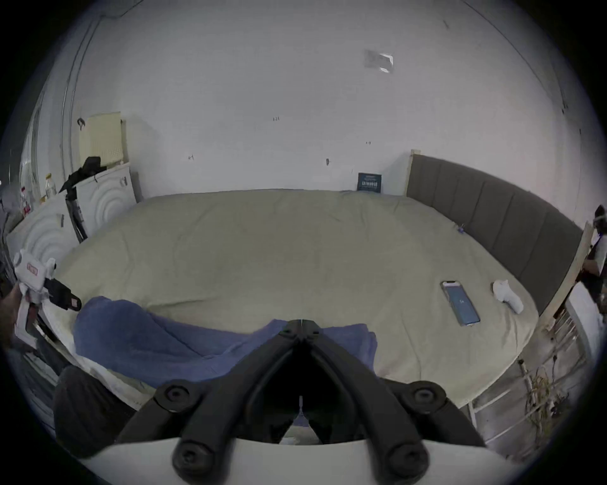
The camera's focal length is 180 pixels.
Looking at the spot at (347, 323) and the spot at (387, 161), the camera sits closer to the spot at (347, 323).
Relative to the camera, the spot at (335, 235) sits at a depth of 22.5 inches.
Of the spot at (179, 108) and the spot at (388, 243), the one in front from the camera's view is the spot at (388, 243).
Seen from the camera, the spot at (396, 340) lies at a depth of 10.5 inches.
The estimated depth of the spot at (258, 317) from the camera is 12.3 inches.
